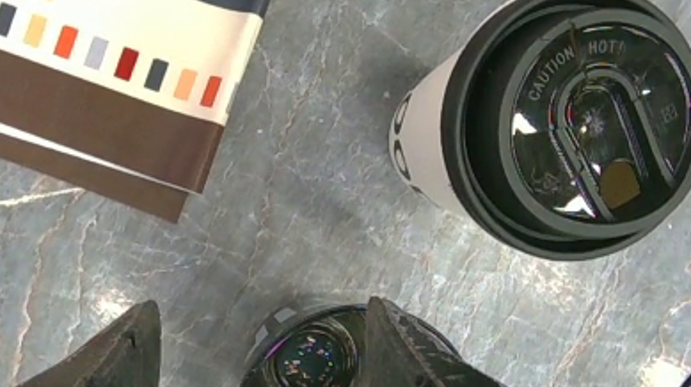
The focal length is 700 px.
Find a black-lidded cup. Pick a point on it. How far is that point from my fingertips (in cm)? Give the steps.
Where the fingertips would meet: at (261, 315), depth: about 14.9 cm
Black-lidded cup: at (556, 132), depth: about 21.1 cm
Ahead = object depth - fingertip depth = 21.1 - 14.9 = 6.2 cm
Right of the fingertips: about 8.9 cm
Down from the fingertips: about -4.8 cm
Straight-line distance = sqrt(ahead^2 + right^2 + down^2) = sqrt(6.2^2 + 8.9^2 + (-4.8)^2) = 11.9 cm
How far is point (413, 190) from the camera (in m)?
0.336
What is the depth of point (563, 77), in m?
0.209
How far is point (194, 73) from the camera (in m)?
0.314
